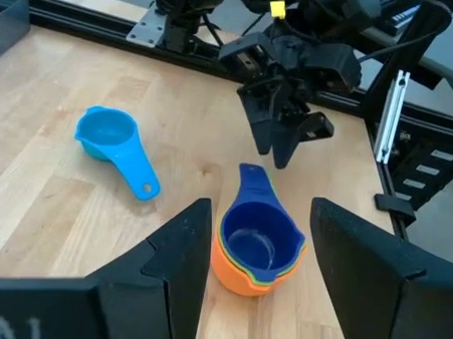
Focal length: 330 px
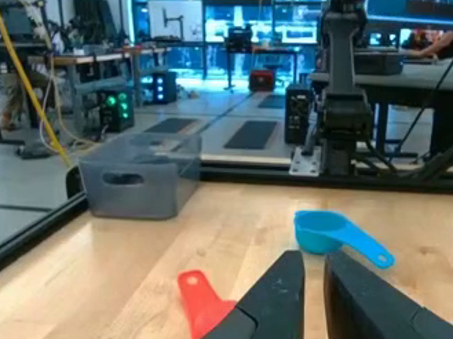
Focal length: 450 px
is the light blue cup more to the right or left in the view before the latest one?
left
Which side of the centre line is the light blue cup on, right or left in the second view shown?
right
